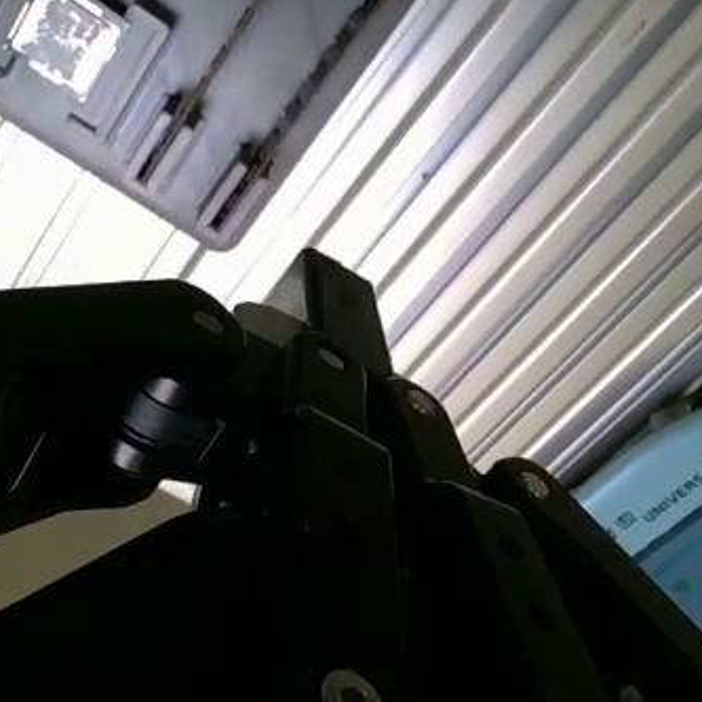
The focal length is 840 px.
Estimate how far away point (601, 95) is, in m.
0.347
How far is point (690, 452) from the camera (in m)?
0.389
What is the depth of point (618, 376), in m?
0.412
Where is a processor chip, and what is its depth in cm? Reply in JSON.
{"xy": [66, 34], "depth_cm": 32.1}
